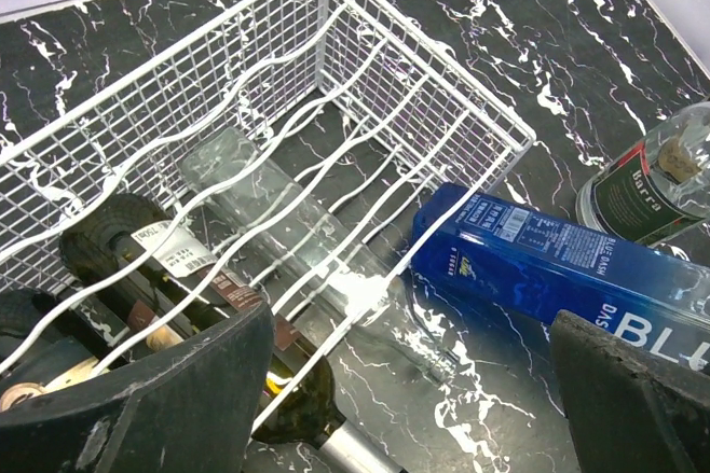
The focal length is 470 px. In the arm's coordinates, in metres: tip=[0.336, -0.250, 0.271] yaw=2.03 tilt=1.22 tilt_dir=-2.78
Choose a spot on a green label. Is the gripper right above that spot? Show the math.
Green label: pixel (701, 156)
Spot straight below the gripper: (336, 377)
Offset right in the picture ~ 0.251 m
Offset up in the picture ~ 0.154 m
Picture right, in the arm's axes = (cos(yaw), sin(yaw)) = (cos(2.03), sin(2.03)) = (-0.443, 0.896)
Picture up, in the arm's axes = (-sin(yaw), cos(yaw)) = (-0.896, -0.443)
Move = offset right * picture right + offset up * picture up = 0.251 * (-0.443, 0.896) + 0.154 * (-0.896, -0.443) = (-0.249, 0.157) m
New position = tip + move = (0.336, -0.250) + (-0.249, 0.157) = (0.087, -0.093) m
Length of the move = sqrt((-0.249)**2 + 0.157**2) = 0.294 m
Lined up (within 0.02 m)? 0.294 >= 0.02, so no
